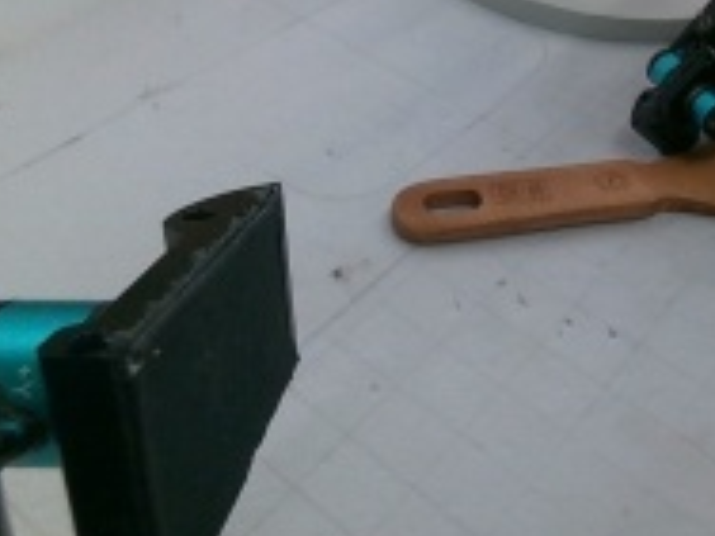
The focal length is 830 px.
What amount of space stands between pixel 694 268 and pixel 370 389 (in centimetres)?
11.6

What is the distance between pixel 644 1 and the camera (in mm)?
352

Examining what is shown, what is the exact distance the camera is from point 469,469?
0.731ft

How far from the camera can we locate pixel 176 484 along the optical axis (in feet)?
0.249

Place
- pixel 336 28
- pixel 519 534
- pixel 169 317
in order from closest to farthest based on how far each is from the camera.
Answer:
1. pixel 169 317
2. pixel 519 534
3. pixel 336 28

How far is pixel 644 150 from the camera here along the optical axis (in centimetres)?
30.3

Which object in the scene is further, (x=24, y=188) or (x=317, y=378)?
(x=24, y=188)

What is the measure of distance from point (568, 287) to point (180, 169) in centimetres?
14.2

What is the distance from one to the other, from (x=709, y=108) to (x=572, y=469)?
0.139 metres

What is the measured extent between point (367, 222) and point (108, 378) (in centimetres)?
21.7

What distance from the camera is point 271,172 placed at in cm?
30.0

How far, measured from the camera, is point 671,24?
1.130 ft

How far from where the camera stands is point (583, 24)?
35.0 centimetres

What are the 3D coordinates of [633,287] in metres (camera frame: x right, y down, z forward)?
(0.090, 0.007, 0.260)

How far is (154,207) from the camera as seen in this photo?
292 millimetres

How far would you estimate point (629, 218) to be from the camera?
0.278 meters

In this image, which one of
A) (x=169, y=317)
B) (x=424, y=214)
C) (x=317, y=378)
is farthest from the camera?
(x=424, y=214)

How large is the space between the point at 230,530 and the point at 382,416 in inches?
1.87

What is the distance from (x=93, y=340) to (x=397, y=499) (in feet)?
0.530

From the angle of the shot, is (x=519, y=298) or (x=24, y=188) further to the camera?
(x=24, y=188)

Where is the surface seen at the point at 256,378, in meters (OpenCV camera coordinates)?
(-0.010, 0.012, 0.093)

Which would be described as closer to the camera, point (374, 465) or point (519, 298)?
point (374, 465)

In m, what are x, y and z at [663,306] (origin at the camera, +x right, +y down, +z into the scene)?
(0.098, 0.013, 0.255)
